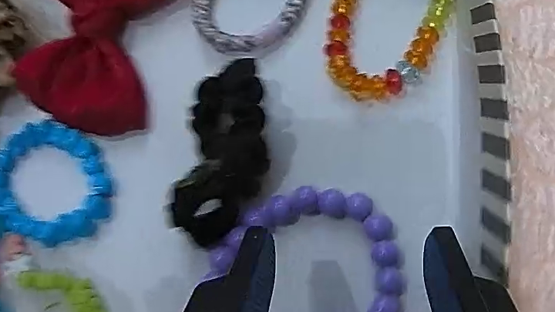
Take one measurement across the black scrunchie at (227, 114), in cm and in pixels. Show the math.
Actual size ≈ 6.9 cm
Edge pixels: (204, 246), (249, 58)
Apparent size = sqrt((249 - 204)^2 + (246 - 58)^2) = 193 px
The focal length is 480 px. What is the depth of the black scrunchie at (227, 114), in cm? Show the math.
Depth = focal length * actual size / apparent size = 480 * 6.9 / 193 = 17.2 cm
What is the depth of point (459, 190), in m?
0.16
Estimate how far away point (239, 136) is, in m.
0.15
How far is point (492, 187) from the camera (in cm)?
13.3
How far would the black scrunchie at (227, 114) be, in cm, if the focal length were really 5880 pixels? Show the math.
Depth = focal length * actual size / apparent size = 5880 * 6.9 / 193 = 210.2 cm
